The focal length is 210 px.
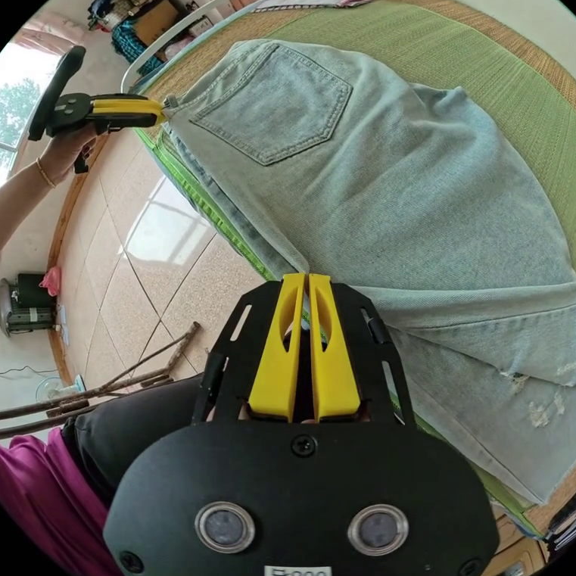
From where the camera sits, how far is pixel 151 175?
112.2cm

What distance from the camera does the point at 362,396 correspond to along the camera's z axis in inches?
2.40

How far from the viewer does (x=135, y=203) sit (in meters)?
1.16

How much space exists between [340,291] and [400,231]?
12.5cm

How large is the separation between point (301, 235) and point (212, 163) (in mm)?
163

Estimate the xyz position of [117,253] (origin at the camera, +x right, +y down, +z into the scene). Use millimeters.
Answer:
(-1191, -224, 1206)

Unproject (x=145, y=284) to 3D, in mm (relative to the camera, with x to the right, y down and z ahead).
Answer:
(-818, -17, 1073)

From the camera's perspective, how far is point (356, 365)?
70 millimetres

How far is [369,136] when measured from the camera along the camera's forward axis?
17.9 cm

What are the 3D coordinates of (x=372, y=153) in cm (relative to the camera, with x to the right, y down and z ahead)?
(8.6, -14.1, 18.4)

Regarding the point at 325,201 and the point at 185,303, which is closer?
the point at 325,201

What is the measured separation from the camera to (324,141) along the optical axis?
0.683 ft

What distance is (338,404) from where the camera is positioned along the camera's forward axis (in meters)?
0.06

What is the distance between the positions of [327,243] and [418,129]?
6.34 inches

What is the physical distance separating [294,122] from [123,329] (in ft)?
5.01

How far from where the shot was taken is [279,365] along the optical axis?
71mm

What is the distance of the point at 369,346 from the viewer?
76 millimetres

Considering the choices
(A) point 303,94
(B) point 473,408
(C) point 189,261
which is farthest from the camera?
(C) point 189,261

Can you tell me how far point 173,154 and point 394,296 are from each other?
394mm

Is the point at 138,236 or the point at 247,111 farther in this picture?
the point at 138,236

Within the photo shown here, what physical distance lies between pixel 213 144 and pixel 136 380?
1040 mm

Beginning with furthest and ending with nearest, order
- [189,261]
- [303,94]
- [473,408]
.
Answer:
1. [189,261]
2. [303,94]
3. [473,408]

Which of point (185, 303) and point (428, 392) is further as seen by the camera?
point (185, 303)
